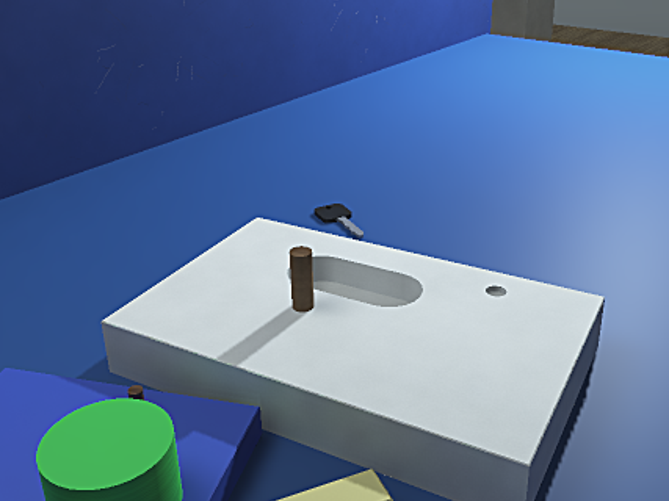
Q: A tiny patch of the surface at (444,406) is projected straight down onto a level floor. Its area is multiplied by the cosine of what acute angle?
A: 0 degrees.
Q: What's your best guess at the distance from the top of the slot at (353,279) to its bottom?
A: 0.6 inches.
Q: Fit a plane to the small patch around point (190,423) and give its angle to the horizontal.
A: 0 degrees.
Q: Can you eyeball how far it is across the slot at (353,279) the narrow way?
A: 1.4 inches.
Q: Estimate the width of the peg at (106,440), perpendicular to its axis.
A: 1.8 inches.
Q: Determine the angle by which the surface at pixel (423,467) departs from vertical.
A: 0 degrees.
